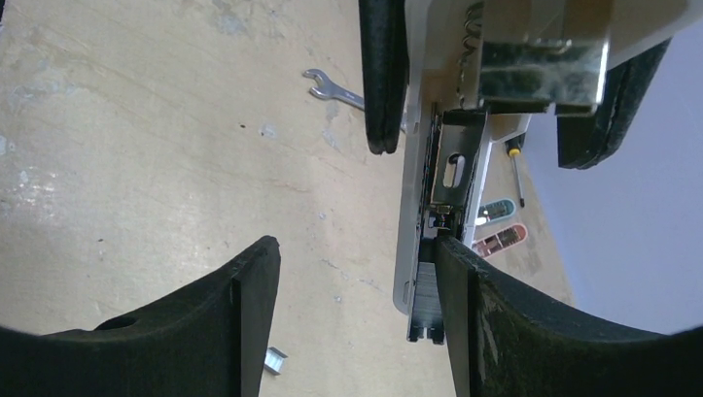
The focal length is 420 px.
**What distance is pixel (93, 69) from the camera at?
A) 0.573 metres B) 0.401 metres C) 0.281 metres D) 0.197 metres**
C

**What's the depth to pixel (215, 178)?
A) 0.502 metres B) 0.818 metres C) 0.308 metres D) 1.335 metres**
C

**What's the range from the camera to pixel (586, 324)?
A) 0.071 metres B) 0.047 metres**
A

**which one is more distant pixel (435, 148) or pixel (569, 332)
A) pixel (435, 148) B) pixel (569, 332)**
A

